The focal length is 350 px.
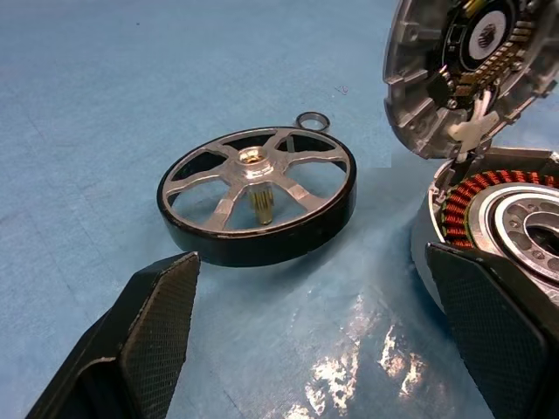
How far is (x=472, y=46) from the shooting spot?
0.114m

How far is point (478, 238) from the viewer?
125 mm

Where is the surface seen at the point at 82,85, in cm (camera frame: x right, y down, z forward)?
(-13.4, -8.7, 23.0)

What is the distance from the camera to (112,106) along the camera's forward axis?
21.5 cm

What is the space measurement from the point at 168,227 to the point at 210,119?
3.98 inches

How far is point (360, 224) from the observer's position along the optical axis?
0.529 ft

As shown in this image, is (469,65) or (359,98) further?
(359,98)

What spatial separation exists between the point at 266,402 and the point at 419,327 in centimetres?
6.4

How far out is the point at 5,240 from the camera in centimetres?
15.4

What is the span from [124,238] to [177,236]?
44 mm

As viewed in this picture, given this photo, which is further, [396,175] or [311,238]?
[396,175]

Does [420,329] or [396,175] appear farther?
[396,175]

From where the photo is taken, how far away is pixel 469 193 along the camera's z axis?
14.1cm

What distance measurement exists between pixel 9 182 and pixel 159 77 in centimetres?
11.5

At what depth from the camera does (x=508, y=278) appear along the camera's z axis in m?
0.071

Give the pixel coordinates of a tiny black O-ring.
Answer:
[310,119]

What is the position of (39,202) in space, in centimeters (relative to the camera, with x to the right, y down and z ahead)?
(-11.9, -0.5, 16.7)

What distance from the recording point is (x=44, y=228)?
6.23 inches
